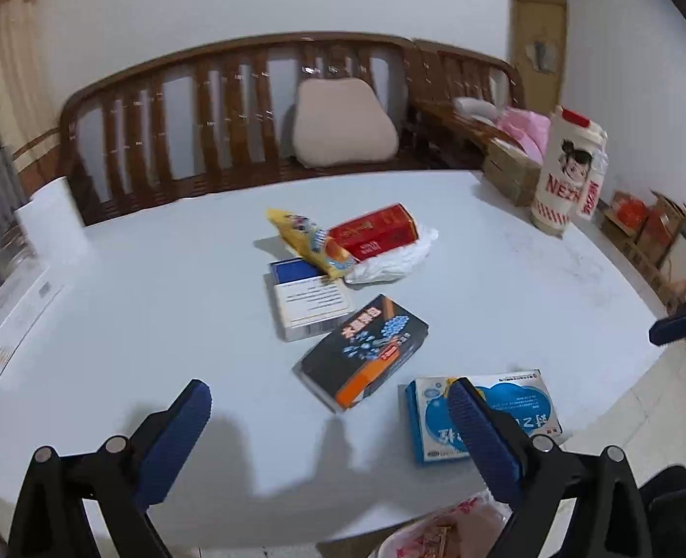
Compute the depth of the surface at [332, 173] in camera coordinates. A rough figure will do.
Around 109 centimetres.
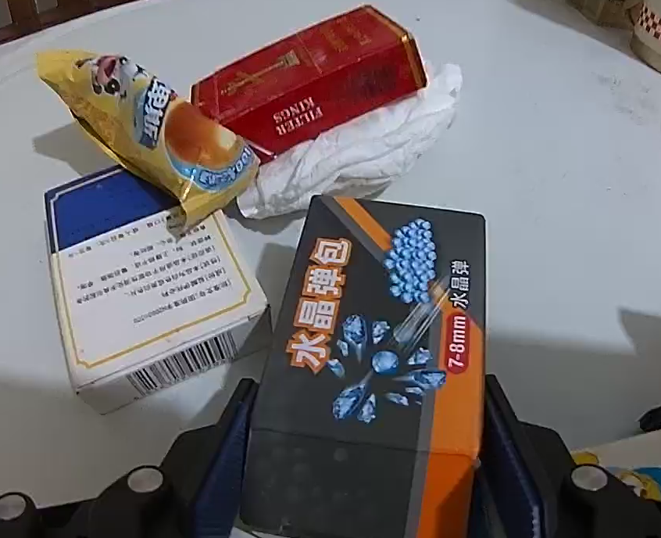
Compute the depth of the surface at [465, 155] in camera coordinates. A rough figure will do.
Around 20 centimetres.
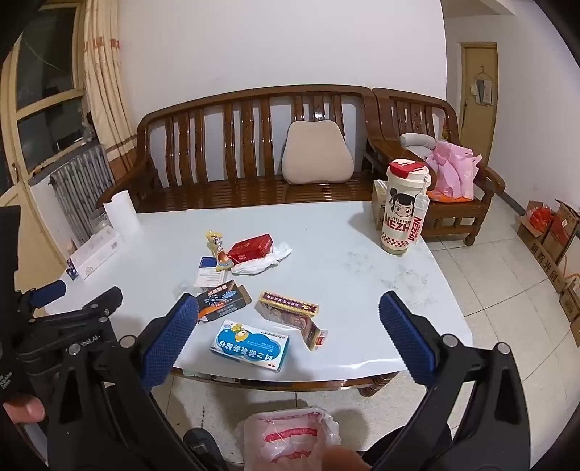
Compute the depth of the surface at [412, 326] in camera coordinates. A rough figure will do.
Around 8 centimetres.
